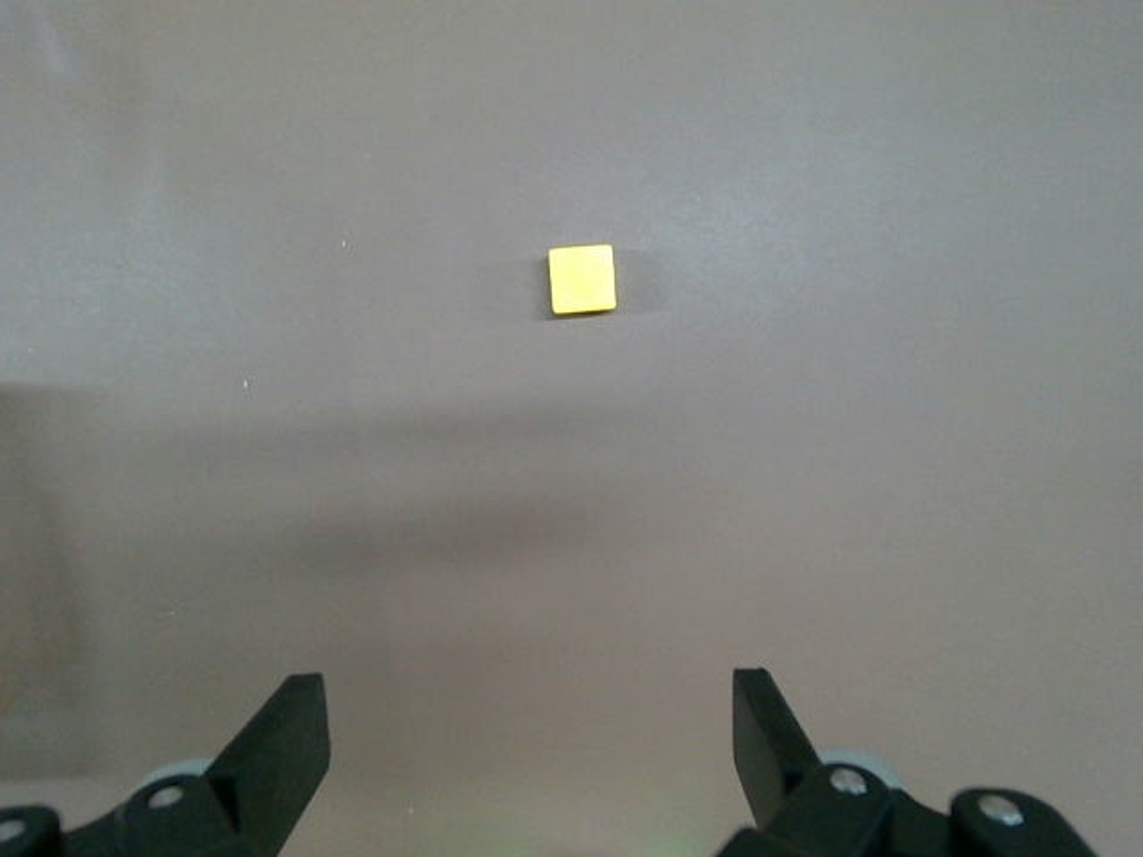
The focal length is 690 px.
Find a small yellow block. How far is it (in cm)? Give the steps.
Location: (581, 268)
Edge pixels: (580, 247), (584, 312)
Span in the image = sqrt((584 - 580)^2 + (312 - 247)^2) = 65 px
Real span ≈ 5.0 cm
Depth = focal length * real span / span in the image = 690 * 5.0 / 65 = 53.1 cm
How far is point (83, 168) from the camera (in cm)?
59.4
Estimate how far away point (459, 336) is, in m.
0.601
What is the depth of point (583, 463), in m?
0.614
